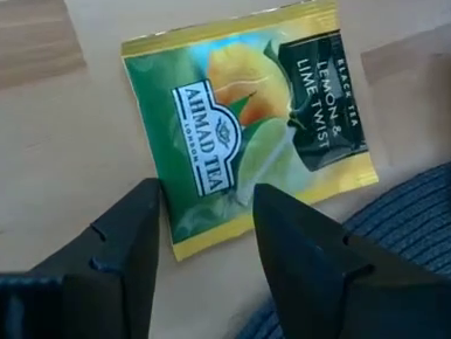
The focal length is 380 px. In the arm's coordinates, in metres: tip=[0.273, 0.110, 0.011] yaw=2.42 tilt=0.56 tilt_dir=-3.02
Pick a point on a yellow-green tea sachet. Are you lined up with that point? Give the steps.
Yellow-green tea sachet: pixel (250, 140)
Spot straight below the gripper: (205, 196)
Error right in the picture: about 0.015 m
Error up in the picture: about 0.017 m
Picture right, in the arm's axes = (cos(yaw), sin(yaw)) = (cos(2.42), sin(2.42)) = (-0.751, 0.661)
Picture up, in the arm's axes = (-sin(yaw), cos(yaw)) = (-0.661, -0.751)
Move = error right * picture right + error up * picture up = 0.015 * (-0.751, 0.661) + 0.017 * (-0.661, -0.751) = (-0.023, -0.003) m
Target = tip + move = (0.273, 0.110) + (-0.023, -0.003) = (0.250, 0.107) m
Length of the move = sqrt((-0.023)^2 + (-0.003)^2) = 0.023 m
Lined up (within 0.02 m)? 0.023 >= 0.02, so no
